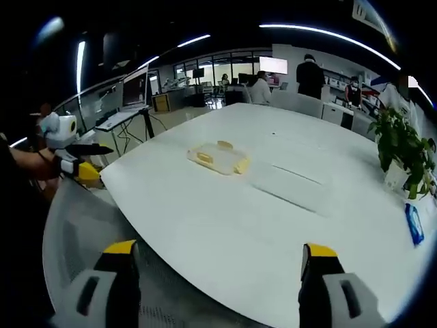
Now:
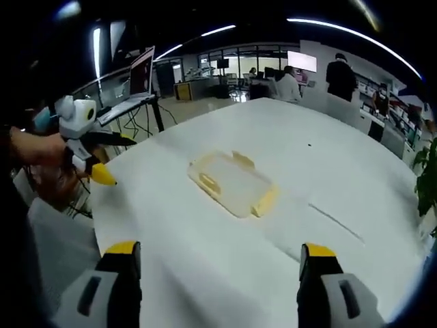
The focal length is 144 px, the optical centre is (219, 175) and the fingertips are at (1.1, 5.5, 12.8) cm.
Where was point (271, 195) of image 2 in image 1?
[246, 161]
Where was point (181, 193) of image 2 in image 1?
[186, 167]
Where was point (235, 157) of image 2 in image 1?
[219, 144]
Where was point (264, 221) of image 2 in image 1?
[244, 176]
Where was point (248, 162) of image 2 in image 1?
[228, 145]
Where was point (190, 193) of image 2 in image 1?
[192, 166]
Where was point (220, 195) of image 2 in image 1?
[212, 164]
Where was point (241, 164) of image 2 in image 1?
[223, 147]
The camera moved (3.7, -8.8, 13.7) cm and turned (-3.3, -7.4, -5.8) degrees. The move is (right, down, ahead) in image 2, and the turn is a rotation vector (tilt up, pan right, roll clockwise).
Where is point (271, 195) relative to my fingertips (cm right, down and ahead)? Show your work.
Same point in image 1: (246, 161)
Lens distortion: small
Corrected for the turn = (246, 161) rotated by (3.3, 7.4, 5.8) degrees = (268, 156)
Disparity in y = 156 - 195 = -39 px
Pixels from centre = 156 - 175 = -19 px
Depth = (focal length · move down - pixels from centre · move ahead) / disparity = (144 · (-8.8) - (-19) · 13.7) / (-39) = (-1267.2 - (-260.3)) / (-39) = -1006.9 / (-39) = 25.8 cm
Right of the camera ≈ 9.8 cm
Down from the camera ≈ 3.8 cm
From the fingertips = (right, down, depth) - fingertips = (9.8, 3.8, 25.8) - (1.1, 5.5, 12.8) = (8.7, -1.7, 13.0) cm
Between the fingers? no
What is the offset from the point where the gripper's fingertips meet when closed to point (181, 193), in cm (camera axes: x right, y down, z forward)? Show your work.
Same point in image 1: (186, 167)
Lens distortion: small
Corrected for the turn = (186, 167) rotated by (3.3, 7.4, 5.8) degrees = (206, 157)
Disparity in y = 157 - 193 = -36 px
Pixels from centre = 157 - 175 = -18 px
Depth = (focal length · move down - pixels from centre · move ahead) / disparity = (144 · (-8.8) - (-18) · 13.7) / (-36) = (-1267.2 - (-246.6)) / (-36) = -1020.6 / (-36) = 28.4 cm
Right of the camera = (x - centre x) · depth / focal length = (181 - 219) · 28.4 / 144 = -7.5 cm
Down from the camera = (y - centre y) · depth / focal length = (193 - 175) · 28.4 / 144 = 3.5 cm
From the fingertips = (right, down, depth) - fingertips = (-7.5, 3.5, 28.4) - (1.1, 5.5, 12.8) = (-8.6, -2.0, 15.6) cm
Between the fingers? no
